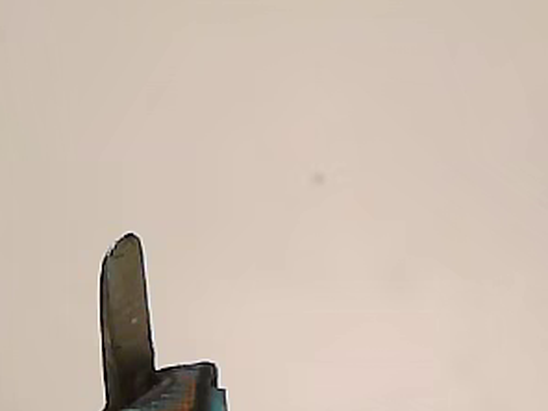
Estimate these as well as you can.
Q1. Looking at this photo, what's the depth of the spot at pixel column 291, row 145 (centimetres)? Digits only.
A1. 31.6

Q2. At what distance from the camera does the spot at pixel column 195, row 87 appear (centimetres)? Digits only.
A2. 32.5

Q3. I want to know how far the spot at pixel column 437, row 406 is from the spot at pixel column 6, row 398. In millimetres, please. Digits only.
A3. 101

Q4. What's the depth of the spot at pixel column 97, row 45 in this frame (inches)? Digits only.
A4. 13.1

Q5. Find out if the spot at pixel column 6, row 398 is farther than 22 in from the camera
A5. no

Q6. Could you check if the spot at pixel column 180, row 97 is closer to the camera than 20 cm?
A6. no

